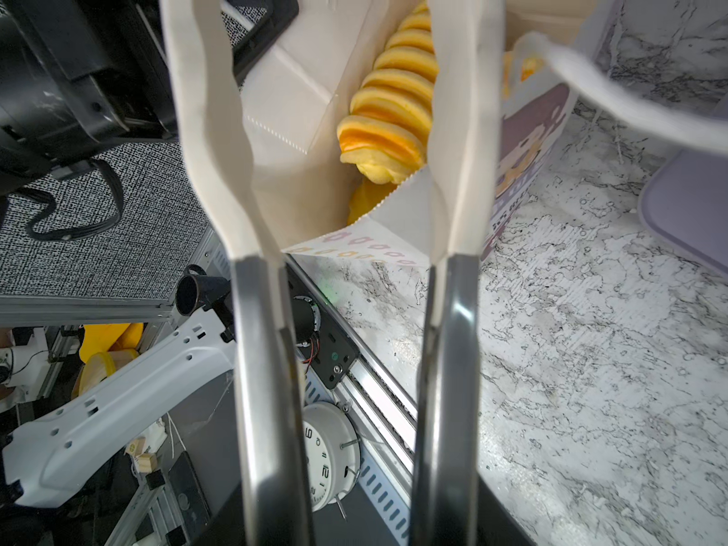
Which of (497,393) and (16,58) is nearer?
(16,58)

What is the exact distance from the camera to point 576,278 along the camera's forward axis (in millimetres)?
311

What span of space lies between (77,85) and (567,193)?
1.269 ft

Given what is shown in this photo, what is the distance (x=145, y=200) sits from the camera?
0.526m

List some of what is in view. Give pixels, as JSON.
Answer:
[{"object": "white cord handle", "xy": [649, 118]}]

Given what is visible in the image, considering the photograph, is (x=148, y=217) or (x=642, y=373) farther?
(x=148, y=217)

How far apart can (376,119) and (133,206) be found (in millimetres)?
530

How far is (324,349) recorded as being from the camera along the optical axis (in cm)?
44.4

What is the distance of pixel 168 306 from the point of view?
679 mm

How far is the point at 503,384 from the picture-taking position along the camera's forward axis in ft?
1.103

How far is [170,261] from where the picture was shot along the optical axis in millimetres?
627

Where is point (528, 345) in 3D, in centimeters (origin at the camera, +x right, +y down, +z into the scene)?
(17.5, 7.1, 32.8)

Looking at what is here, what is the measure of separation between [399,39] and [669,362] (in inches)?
13.27

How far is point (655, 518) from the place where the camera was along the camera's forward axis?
0.271 metres

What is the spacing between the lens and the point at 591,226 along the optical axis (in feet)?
1.012

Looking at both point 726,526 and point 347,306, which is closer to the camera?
point 726,526

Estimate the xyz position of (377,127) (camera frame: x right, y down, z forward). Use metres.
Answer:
(0.008, -0.079, 0.174)

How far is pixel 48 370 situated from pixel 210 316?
99.8 centimetres
